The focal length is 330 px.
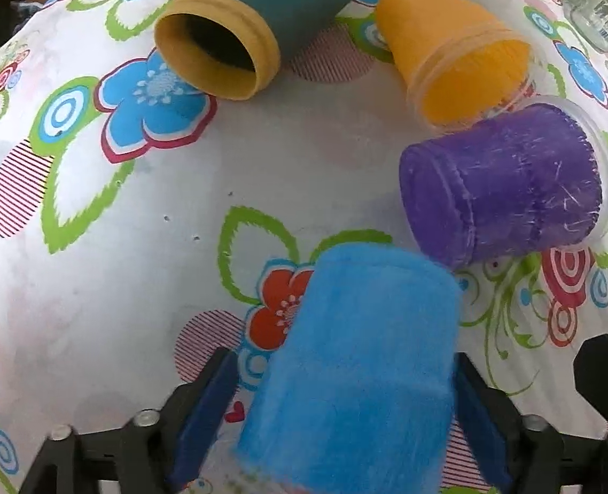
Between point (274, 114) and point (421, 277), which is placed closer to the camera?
point (421, 277)

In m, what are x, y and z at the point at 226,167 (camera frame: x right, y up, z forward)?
(-0.036, 0.037, 0.146)

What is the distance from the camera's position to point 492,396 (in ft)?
0.236

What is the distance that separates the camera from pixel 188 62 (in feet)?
0.478

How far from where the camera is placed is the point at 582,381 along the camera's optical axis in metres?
0.059

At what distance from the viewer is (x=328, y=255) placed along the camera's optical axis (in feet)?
0.323

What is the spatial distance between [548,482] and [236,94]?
184mm

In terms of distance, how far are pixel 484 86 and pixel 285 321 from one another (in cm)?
15.7

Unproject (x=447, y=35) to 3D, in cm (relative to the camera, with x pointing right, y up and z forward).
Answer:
(5.6, 8.9, 10.6)

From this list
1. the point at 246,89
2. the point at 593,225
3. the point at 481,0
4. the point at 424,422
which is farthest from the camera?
the point at 481,0

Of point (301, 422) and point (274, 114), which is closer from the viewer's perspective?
point (301, 422)

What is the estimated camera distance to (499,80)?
0.137 meters

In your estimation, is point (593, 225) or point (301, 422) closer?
point (301, 422)

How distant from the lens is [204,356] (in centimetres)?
12.7

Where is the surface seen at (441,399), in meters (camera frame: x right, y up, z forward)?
(0.034, -0.038, 0.071)

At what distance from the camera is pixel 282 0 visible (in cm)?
11.3

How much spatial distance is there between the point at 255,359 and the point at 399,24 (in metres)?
0.171

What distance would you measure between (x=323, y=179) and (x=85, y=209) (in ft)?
0.389

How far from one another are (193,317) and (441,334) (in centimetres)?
9.7

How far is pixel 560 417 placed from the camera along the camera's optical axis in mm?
130

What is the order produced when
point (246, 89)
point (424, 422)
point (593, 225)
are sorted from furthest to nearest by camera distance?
point (246, 89), point (593, 225), point (424, 422)

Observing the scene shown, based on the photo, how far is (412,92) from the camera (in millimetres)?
133

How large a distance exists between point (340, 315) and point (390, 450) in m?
0.036
